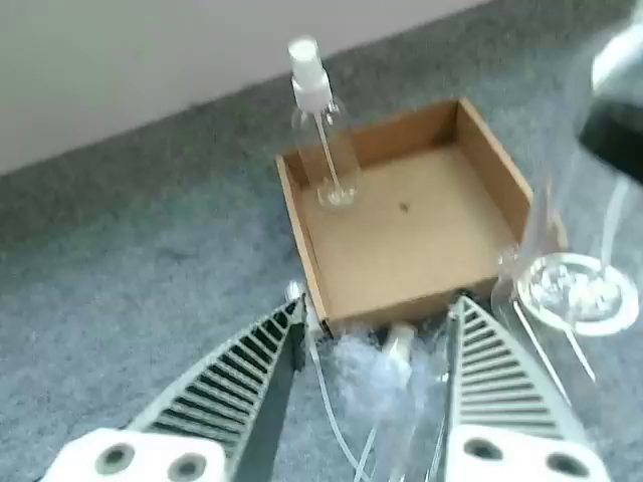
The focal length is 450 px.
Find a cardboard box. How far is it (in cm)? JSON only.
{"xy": [445, 198], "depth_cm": 34.7}
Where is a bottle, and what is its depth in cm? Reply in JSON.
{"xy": [319, 117], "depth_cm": 29.0}
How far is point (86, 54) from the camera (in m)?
0.411
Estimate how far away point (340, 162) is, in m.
0.323
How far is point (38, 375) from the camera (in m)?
0.339
